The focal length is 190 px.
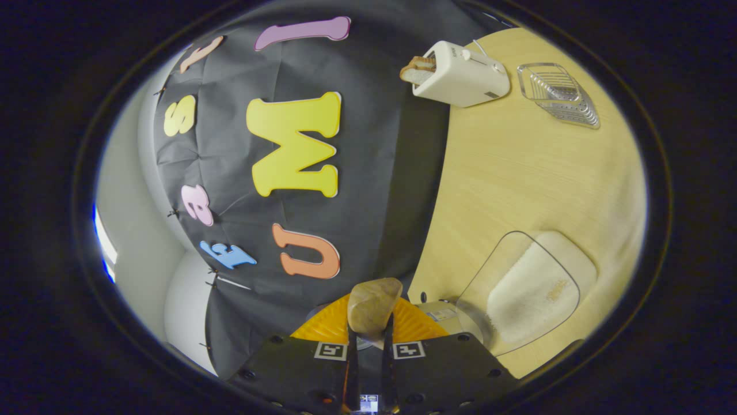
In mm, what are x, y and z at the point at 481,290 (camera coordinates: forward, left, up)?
(374, -285, -182)

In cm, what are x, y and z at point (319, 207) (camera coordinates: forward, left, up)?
(62.6, 15.2, 6.8)

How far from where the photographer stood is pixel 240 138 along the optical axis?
0.43 meters

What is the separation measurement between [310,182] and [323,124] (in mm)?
207

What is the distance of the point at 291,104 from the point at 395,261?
78.4 centimetres

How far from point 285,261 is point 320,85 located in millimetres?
782

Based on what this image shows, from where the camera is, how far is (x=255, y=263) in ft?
2.69

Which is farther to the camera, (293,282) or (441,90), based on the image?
(293,282)

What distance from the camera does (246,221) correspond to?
0.66m

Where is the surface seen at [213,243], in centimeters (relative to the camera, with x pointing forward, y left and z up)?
(73.2, 77.4, -10.8)

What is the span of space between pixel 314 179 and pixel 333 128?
0.617 feet

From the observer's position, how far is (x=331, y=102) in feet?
1.31

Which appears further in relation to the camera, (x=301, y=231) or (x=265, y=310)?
(x=265, y=310)

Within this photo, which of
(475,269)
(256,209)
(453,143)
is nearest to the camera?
(475,269)

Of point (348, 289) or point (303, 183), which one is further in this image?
point (348, 289)

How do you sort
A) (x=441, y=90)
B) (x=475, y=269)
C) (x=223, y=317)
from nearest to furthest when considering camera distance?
(x=441, y=90) → (x=475, y=269) → (x=223, y=317)

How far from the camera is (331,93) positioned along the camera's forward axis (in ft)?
1.25

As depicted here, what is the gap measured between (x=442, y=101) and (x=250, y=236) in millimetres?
880

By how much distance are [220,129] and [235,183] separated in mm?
230

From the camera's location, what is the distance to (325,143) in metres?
0.48

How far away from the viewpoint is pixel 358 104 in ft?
1.36

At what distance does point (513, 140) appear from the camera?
274mm

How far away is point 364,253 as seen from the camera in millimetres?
765
